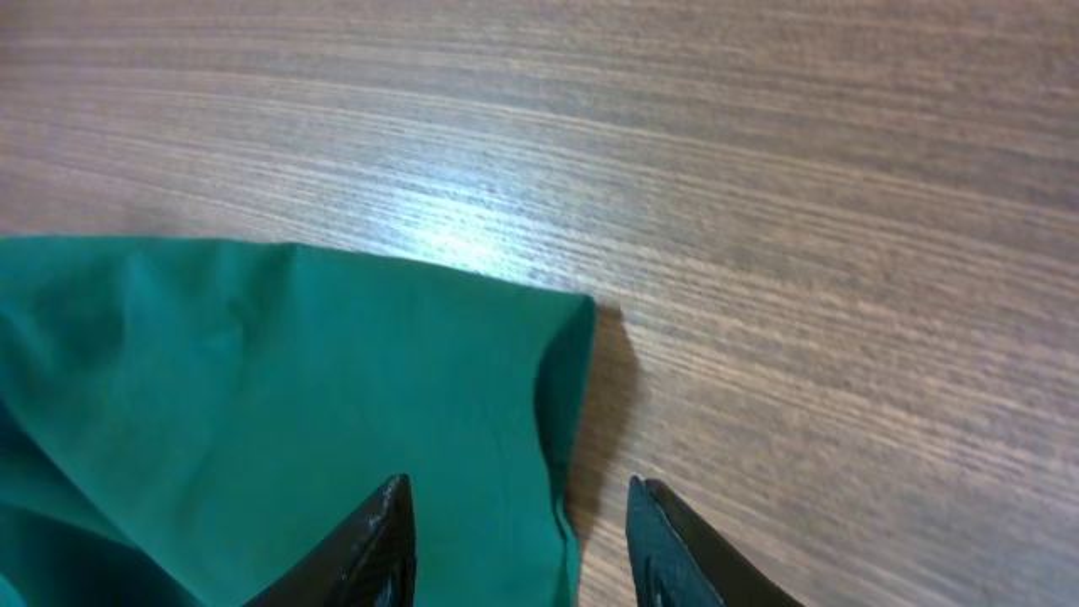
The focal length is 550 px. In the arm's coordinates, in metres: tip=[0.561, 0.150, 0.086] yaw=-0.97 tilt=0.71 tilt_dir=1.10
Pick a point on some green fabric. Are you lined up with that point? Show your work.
Green fabric: at (238, 376)
Spot straight below the gripper: (643, 456)
Offset right in the image ≈ -0.179 m
Offset up in the image ≈ 0.028 m
Image right, in the arm's axes = (cos(yaw), sin(yaw)) = (cos(-0.97), sin(-0.97)) = (0.565, -0.825)
Image up, in the arm's axes = (-sin(yaw), cos(yaw)) = (0.825, 0.565)
Move = offset right × image right + offset up × image up = -0.179 × (0.565, -0.825) + 0.028 × (0.825, 0.565) = (-0.078, 0.163) m
Goal = tip + move = (0.561, 0.150) + (-0.078, 0.163) = (0.483, 0.313) m
Distance to move = √((-0.078)² + 0.163²) = 0.181 m
Lined up (within 0.02 m)? 0.181 ≥ 0.02, so no
